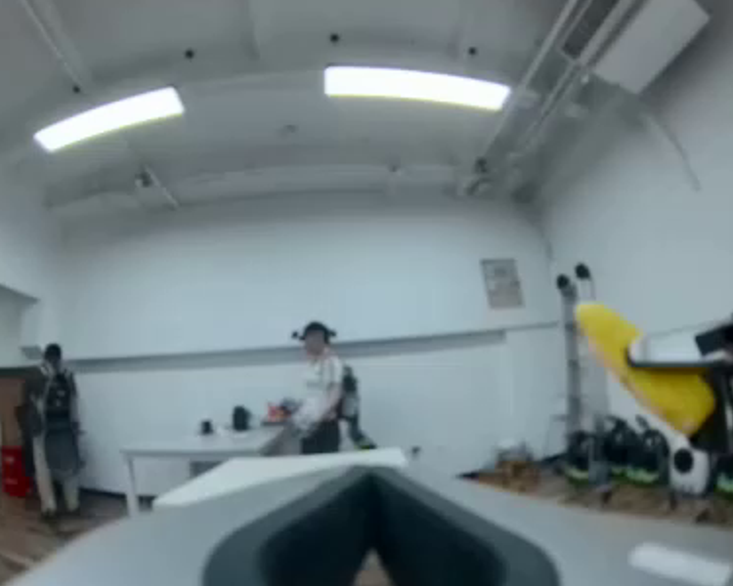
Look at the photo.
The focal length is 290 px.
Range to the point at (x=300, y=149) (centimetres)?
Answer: 265.5
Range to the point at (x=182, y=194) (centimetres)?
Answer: 274.9
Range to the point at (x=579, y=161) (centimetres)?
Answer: 254.5
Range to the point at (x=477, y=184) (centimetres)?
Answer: 309.7
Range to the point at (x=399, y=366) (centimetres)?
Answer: 271.2
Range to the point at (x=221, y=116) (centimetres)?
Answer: 221.3
